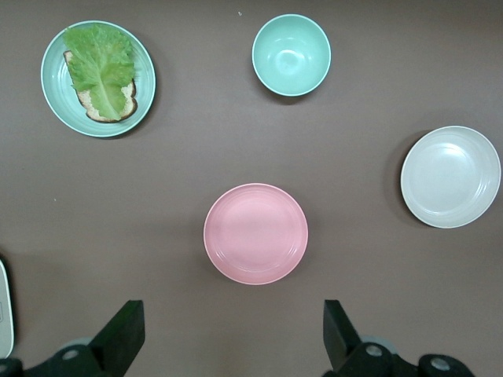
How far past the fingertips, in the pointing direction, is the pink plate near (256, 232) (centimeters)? 43.0 centimeters.
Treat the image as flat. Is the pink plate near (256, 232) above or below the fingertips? Above.
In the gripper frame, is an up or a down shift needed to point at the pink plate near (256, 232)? Down.
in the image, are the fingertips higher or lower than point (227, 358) Higher.
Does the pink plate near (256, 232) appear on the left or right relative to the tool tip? Right.
